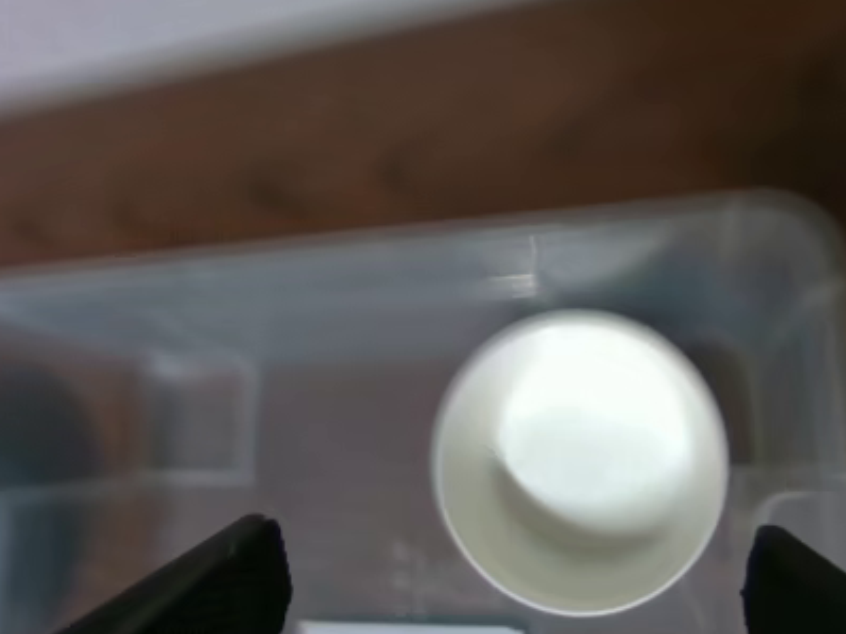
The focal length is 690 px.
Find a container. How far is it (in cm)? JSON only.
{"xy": [160, 394], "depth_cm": 44.2}
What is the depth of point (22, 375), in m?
0.481
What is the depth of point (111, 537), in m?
0.430
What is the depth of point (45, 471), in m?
0.457
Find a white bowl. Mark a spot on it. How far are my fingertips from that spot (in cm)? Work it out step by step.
Where the fingertips would meet: pixel (504, 580), depth ~ 9.5 cm
White bowl: pixel (581, 456), depth ~ 32.1 cm
Forward = object depth - fingertip depth = 32.1 - 9.5 = 22.6 cm
Right of the fingertips ~ 3.5 cm
Down from the fingertips ~ 2.5 cm
Total distance = sqrt(forward**2 + right**2 + down**2) = sqrt(22.6**2 + 3.5**2 + 2.5**2) = 23.0 cm
